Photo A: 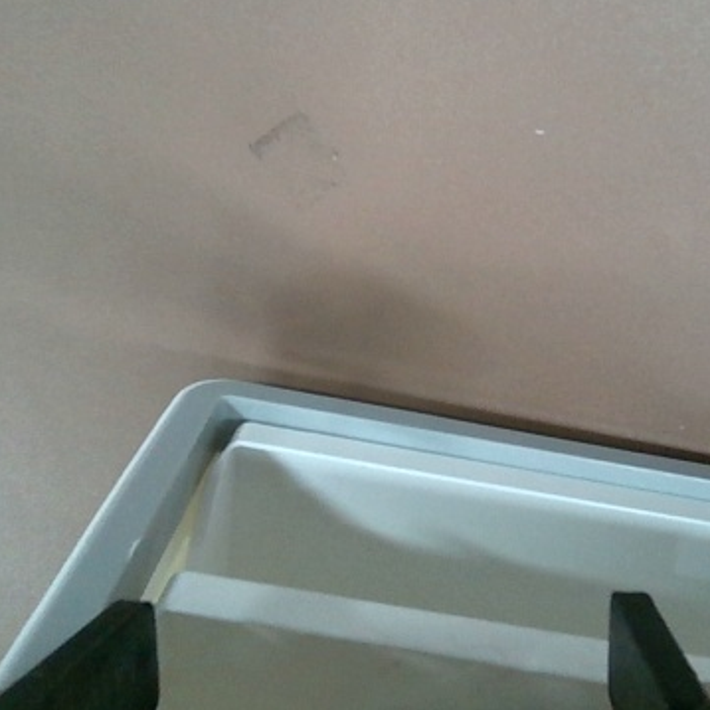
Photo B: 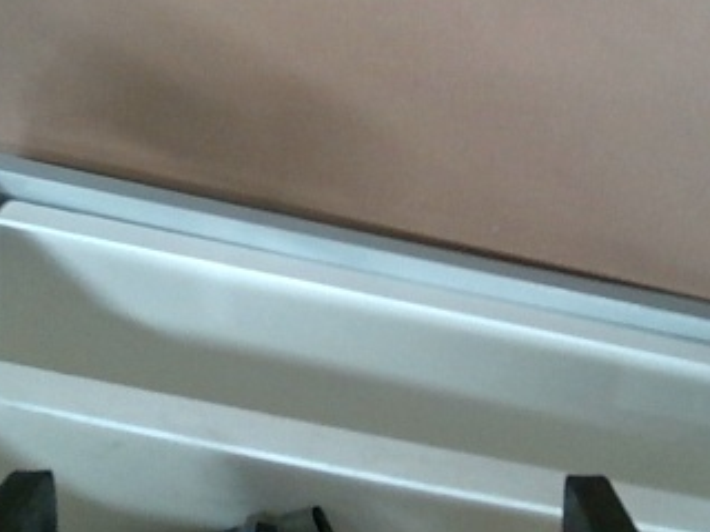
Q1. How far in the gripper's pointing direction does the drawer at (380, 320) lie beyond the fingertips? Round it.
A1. 8 cm

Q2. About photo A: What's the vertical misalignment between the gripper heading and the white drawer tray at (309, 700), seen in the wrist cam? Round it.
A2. 3 cm down

